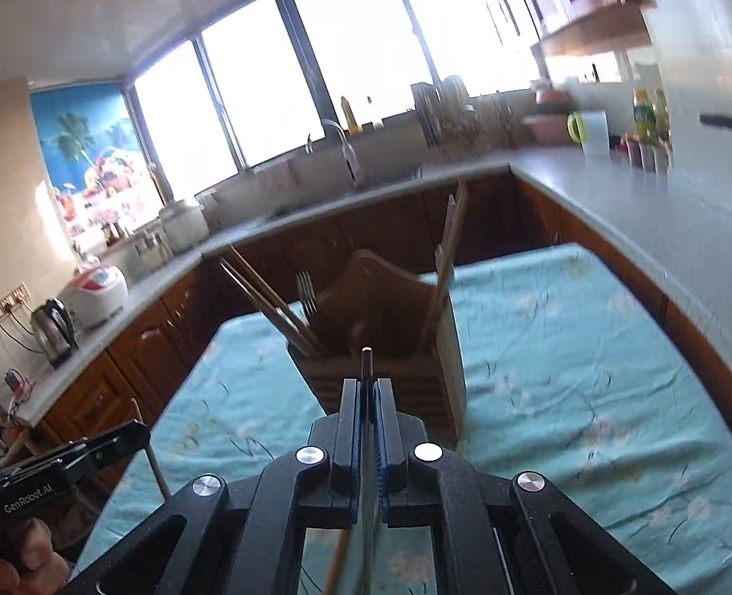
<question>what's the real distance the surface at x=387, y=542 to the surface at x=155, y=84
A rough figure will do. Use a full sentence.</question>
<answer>The vector from the surface at x=387, y=542 to the surface at x=155, y=84 has a length of 2.8 m.</answer>
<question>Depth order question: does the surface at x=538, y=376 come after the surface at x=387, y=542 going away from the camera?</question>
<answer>Yes.</answer>
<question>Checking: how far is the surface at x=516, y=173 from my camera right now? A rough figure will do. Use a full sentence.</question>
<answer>In this image, the depth of the surface at x=516, y=173 is roughly 1.0 m.</answer>
